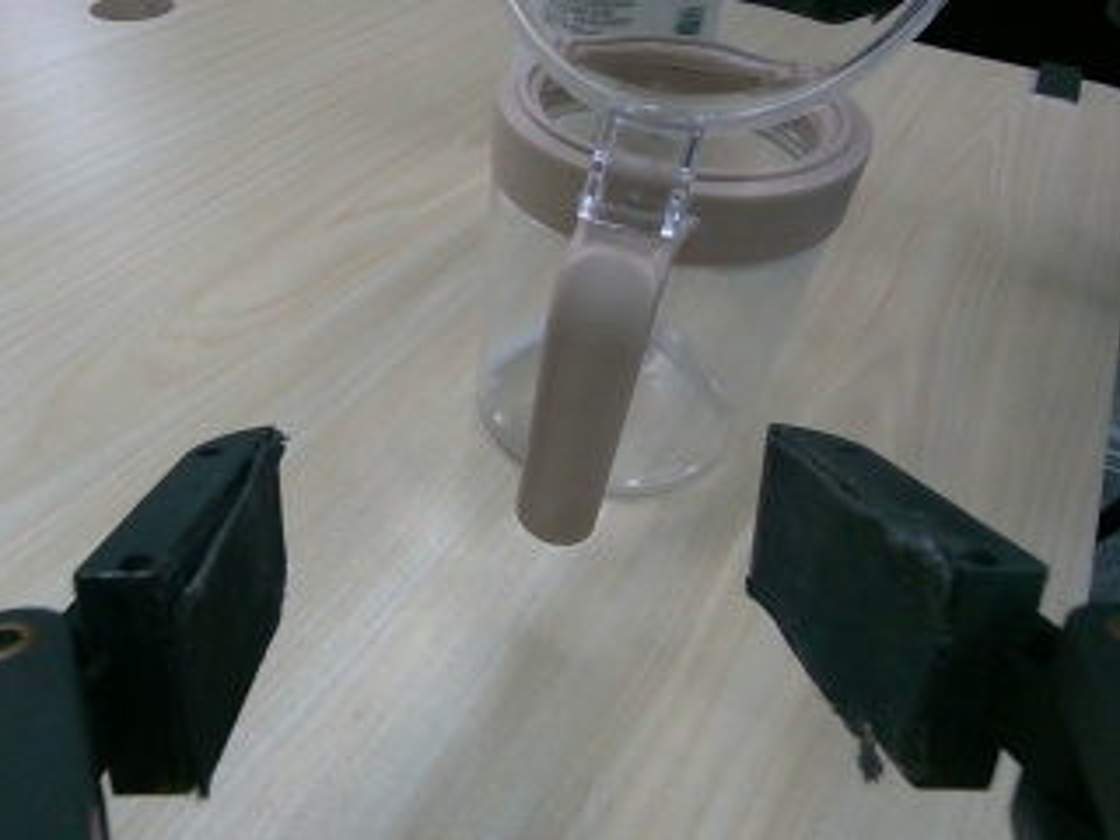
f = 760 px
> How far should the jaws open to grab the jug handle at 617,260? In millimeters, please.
17 mm
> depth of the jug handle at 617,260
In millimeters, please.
129 mm
